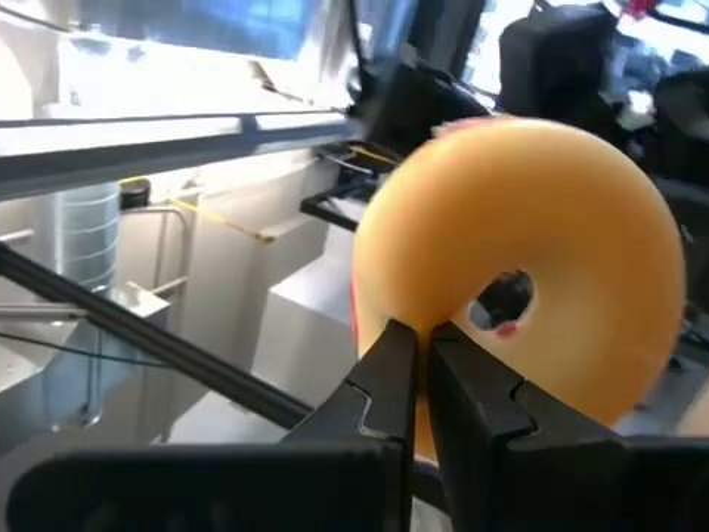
[request] How much distance separates the camera from the large donut @ <533, 251>, in centimeters? Number only. If it isn't there, say n/a.
[reply] 10.0
[request] Need to know if pixel <222, 266> is further from the camera than pixel <603, 58>.
[reply] Yes
